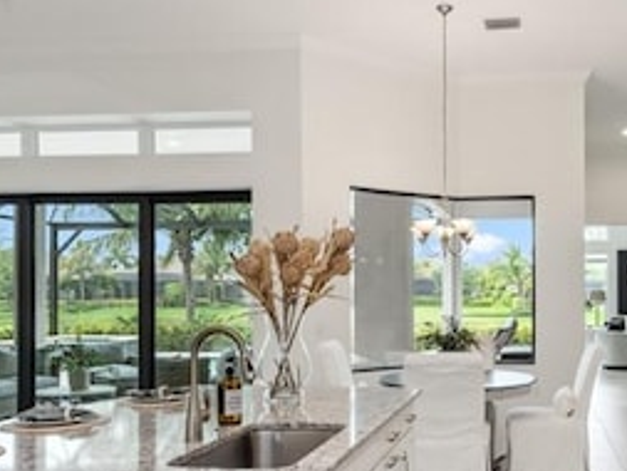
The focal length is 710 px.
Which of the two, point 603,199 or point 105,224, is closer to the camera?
point 105,224

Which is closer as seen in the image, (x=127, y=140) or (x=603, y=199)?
(x=127, y=140)

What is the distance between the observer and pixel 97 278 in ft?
21.9

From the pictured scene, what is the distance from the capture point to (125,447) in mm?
2270

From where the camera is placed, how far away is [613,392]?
9.47m

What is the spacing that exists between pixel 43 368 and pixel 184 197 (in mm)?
1959

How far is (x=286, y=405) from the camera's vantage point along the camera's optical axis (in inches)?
104

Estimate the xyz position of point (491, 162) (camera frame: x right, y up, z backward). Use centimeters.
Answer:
(173, 69, -672)

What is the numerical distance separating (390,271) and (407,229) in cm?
43

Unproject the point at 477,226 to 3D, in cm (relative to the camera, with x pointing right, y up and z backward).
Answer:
(159, 8, -673)

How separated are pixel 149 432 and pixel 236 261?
25.9 inches

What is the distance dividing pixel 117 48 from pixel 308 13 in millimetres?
1782

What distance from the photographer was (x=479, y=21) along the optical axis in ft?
18.1

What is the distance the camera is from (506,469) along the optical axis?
17.0 ft

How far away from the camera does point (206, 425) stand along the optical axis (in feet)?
8.57

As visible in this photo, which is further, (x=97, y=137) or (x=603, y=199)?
(x=603, y=199)

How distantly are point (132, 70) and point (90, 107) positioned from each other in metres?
0.47

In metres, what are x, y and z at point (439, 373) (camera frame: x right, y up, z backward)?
(0.81, -0.87, -4.39)

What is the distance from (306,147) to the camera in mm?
6090

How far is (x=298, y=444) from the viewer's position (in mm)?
2483

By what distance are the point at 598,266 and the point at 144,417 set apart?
13732 mm
